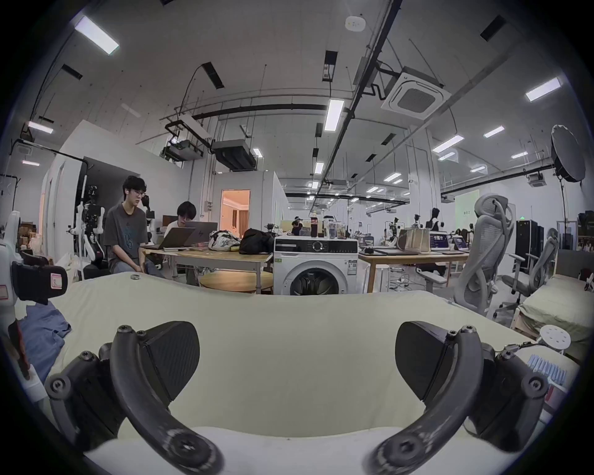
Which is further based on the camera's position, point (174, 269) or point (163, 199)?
point (163, 199)

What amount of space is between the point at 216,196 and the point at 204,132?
8.690 feet

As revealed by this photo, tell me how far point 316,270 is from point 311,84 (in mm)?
4337

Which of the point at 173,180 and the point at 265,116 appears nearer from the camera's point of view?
the point at 173,180

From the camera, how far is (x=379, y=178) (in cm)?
754.5

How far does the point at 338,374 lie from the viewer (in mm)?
309

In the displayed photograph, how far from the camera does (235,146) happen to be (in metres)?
4.483

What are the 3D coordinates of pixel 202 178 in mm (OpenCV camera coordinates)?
(-3287, -2060, 5319)

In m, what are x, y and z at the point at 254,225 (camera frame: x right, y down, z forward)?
(-1.491, -0.437, 6.093)

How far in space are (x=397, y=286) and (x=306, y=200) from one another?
604.1 cm

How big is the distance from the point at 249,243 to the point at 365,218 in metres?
7.081

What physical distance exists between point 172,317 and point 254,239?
2.340 ft

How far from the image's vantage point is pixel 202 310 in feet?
1.946

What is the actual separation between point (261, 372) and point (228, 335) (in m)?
0.187

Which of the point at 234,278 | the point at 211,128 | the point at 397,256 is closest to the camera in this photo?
the point at 397,256

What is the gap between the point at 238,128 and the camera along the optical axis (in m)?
5.927

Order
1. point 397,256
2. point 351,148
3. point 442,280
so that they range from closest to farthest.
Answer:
point 442,280 → point 397,256 → point 351,148

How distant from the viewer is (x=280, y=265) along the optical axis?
1177mm

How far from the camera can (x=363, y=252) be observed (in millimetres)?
1250

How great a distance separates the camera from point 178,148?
4123mm

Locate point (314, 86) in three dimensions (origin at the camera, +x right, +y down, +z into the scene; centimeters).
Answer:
(41.5, -364.4, 319.8)

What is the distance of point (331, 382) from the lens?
0.933ft

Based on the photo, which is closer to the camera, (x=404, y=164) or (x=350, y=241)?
(x=350, y=241)
